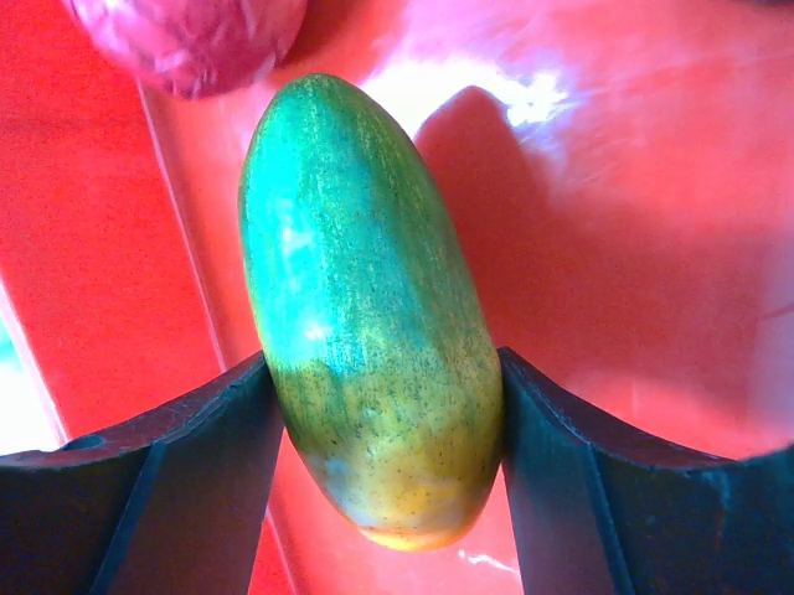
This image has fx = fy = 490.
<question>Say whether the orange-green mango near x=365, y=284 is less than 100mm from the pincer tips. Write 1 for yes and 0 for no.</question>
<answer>1</answer>
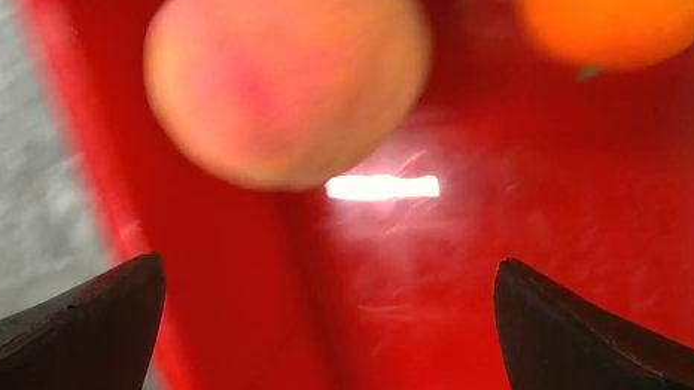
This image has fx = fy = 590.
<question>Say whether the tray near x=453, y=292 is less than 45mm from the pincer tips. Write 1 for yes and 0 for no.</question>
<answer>0</answer>
